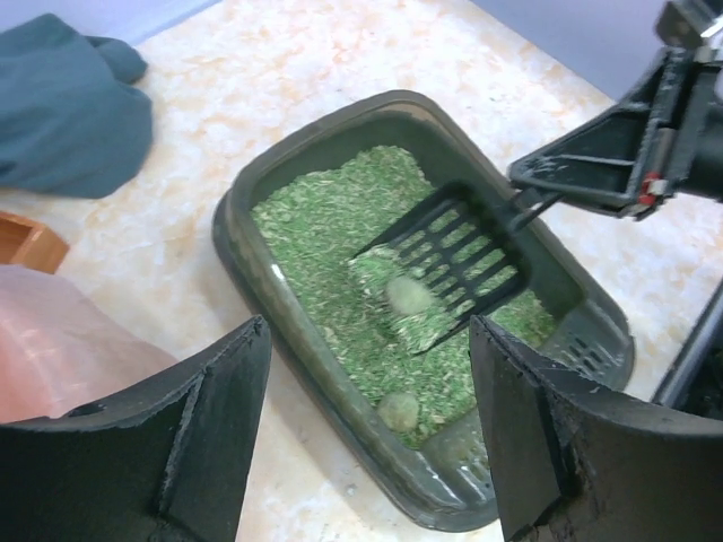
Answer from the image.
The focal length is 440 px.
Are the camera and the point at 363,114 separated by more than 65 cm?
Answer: no
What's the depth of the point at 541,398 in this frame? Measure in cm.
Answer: Looks like 8.7 cm.
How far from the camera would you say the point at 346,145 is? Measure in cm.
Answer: Close to 45.8 cm.
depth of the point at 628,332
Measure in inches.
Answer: That's 14.3 in.
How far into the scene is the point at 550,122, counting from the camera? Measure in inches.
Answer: 22.3 in.
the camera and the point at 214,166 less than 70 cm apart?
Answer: yes
